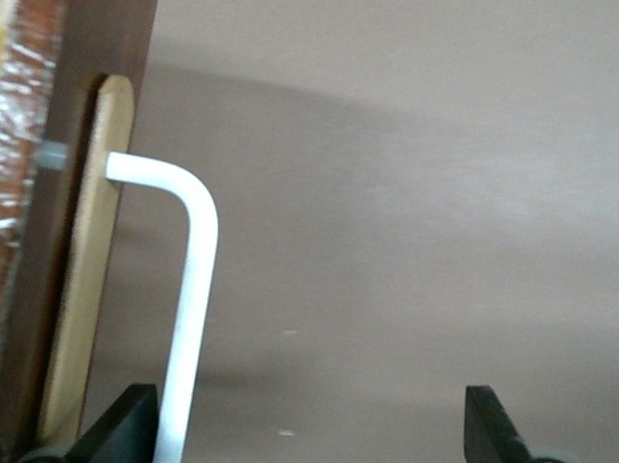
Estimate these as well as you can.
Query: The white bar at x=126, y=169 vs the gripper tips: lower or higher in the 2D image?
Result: higher
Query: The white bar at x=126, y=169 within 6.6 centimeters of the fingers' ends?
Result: no
